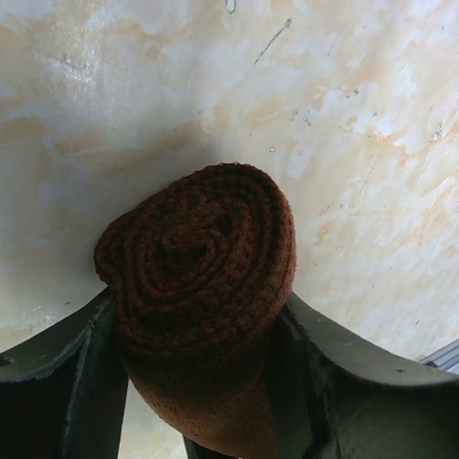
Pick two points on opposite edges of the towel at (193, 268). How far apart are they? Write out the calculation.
Real span ~ 8.3 cm
Opposite edges: (176, 428), (204, 168)
Span in pixels = sqrt((204 - 176)**2 + (428 - 168)**2) = 262 px
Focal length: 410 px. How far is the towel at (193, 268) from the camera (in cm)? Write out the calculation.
Depth = focal length * real span / span in pixels = 410 * 8.3 / 262 = 13.0 cm
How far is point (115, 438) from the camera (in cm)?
10.8
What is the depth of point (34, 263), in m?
0.125
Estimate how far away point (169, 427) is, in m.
0.227
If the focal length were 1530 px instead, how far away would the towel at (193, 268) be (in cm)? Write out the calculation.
Depth = focal length * real span / span in pixels = 1530 * 8.3 / 262 = 48.5 cm
